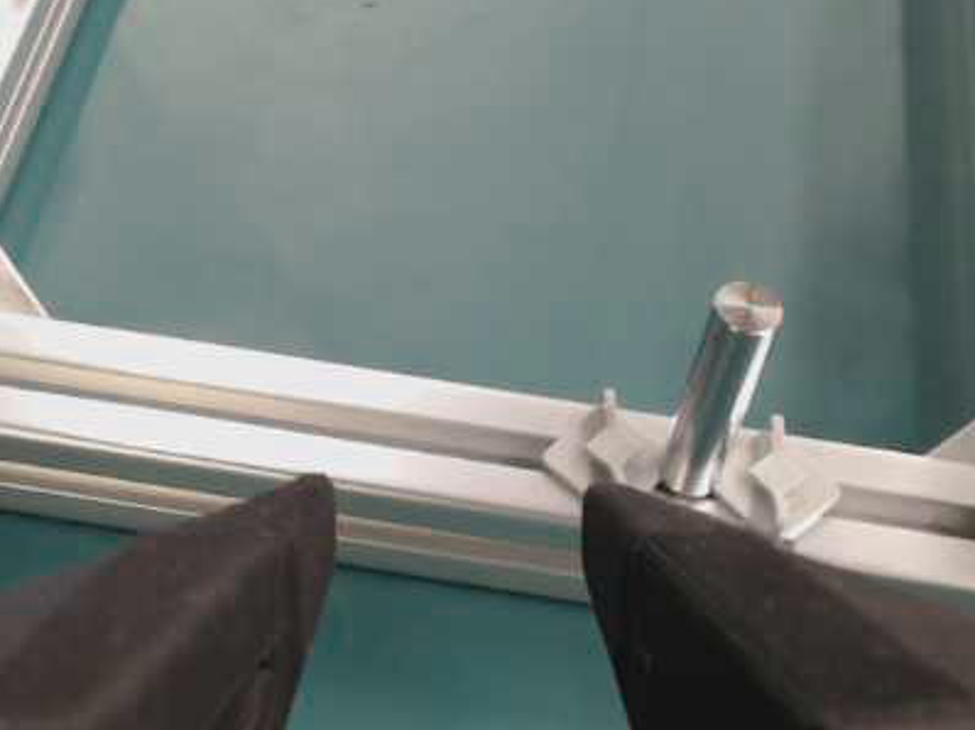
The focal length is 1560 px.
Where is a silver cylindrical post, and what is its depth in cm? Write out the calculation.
Location: (743, 317)
Endpoints: (689, 380), (751, 401)
Span in pixels = √((751 - 689)² + (401 - 380)²) = 65 px
Physical span ≈ 1.2 cm
Depth = focal length · physical span / span in pixels = 1560 · 1.2 / 65 = 28.8 cm
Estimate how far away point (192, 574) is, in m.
0.11
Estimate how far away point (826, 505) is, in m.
0.31
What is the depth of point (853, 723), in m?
0.08
